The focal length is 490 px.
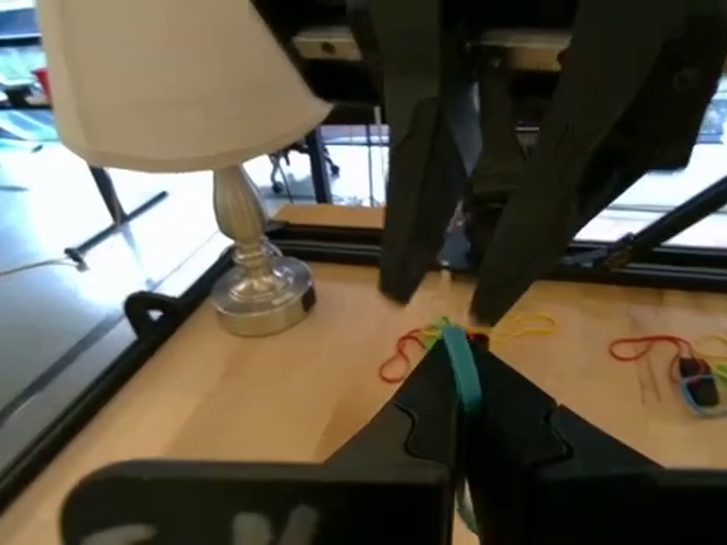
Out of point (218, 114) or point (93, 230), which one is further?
point (93, 230)

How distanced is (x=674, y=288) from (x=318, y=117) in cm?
45.6

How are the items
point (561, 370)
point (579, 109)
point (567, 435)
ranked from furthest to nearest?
point (561, 370) → point (579, 109) → point (567, 435)

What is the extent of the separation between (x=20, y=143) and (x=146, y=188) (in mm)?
1717

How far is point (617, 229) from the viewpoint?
0.604m

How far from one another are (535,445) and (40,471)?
54.1 centimetres

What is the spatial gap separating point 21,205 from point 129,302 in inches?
140.62

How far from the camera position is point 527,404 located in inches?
2.82

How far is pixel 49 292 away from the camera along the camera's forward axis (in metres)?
2.521

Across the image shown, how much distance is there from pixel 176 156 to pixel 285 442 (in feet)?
0.878

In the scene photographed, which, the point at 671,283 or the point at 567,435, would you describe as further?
the point at 671,283

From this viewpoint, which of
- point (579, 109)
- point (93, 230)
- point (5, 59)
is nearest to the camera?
point (579, 109)

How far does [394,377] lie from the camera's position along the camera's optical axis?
50.6cm

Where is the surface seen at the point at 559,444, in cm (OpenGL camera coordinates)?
(2.5, -2.2, -6.0)

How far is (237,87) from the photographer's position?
39.6 centimetres

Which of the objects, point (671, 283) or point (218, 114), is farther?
point (671, 283)

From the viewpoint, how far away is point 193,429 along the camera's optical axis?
0.486 m

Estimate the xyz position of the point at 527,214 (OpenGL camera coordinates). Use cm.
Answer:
(3.7, 1.3, -10.7)

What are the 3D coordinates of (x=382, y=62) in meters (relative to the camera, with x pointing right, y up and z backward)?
(0.005, 0.056, -0.130)

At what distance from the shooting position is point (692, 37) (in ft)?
0.316

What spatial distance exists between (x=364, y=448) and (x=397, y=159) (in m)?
0.080

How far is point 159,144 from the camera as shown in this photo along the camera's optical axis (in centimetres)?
40.2

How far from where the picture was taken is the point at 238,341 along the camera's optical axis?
0.588 m
